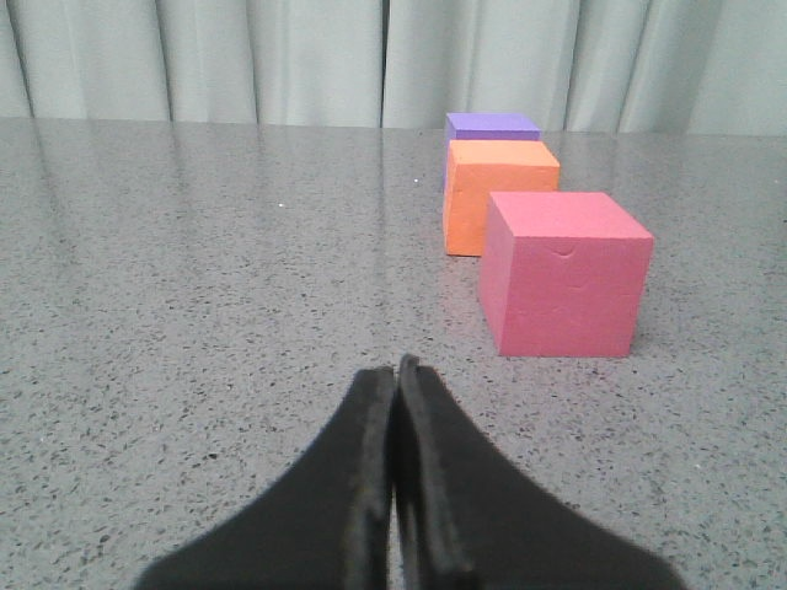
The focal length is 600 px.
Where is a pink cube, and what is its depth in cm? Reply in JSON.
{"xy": [567, 255], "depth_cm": 25.7}
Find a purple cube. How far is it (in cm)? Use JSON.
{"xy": [462, 125], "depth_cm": 44.6}
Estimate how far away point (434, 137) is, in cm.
66.8
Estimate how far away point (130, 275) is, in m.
0.344
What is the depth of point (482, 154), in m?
0.372
